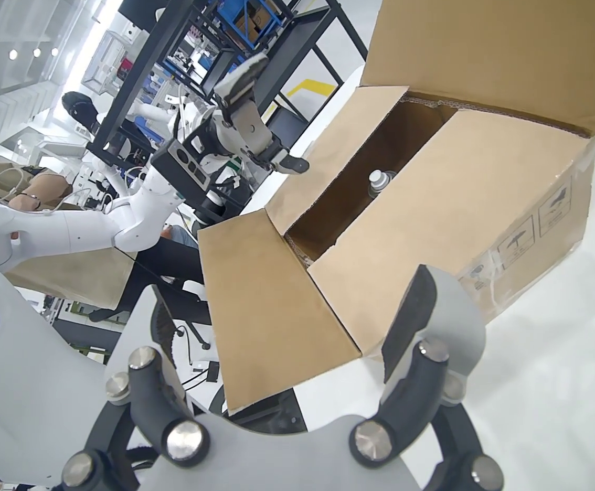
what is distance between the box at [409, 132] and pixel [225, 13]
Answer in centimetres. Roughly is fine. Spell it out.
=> Three hundred sixty-four centimetres
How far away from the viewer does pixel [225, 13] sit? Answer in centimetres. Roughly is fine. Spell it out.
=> Two hundred eighty-two centimetres
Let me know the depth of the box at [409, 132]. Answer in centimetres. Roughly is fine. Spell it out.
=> Thirty-seven centimetres
